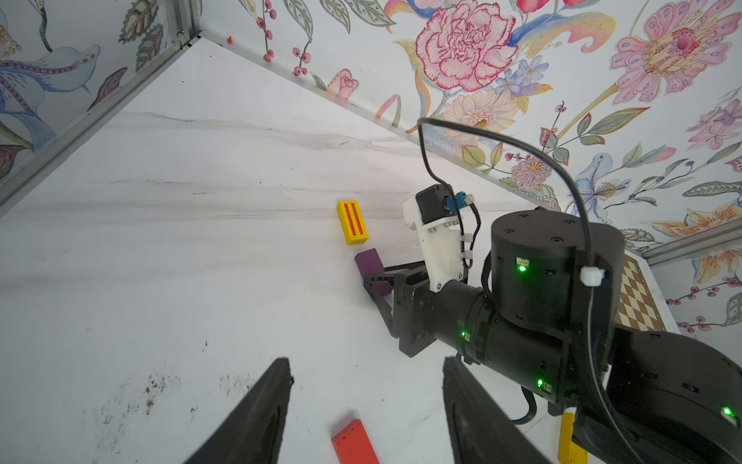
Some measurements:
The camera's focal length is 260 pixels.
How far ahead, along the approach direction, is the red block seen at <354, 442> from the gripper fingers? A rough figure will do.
0.07 metres.
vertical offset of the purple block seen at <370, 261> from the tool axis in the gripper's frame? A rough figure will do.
Down by 0.10 metres.
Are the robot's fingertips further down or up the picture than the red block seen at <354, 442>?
Up.
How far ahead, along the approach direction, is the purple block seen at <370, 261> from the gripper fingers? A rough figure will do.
0.22 metres.
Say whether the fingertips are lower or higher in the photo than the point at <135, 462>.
Higher.
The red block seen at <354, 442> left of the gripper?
Yep.
